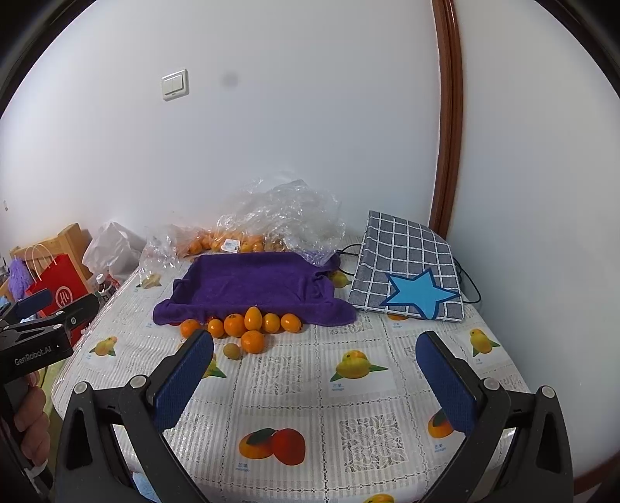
Depth-wise, the point at (322, 94) exceeds the blue star at (421, 294) by 8.6cm.
Going straight from the blue star at (421, 294) to the point at (287, 106) covers 58.6cm.
The point at (362, 357) sits 36.0cm from the camera.
The point at (325, 346) lies at roughly 38.1cm from the camera.
Measured point to point, the point at (362, 357) and the point at (505, 285) are 38.8cm apart.
The point at (287, 106) sits 55.6cm from the camera.
The scene depth at the point at (390, 100) is 54.2cm.
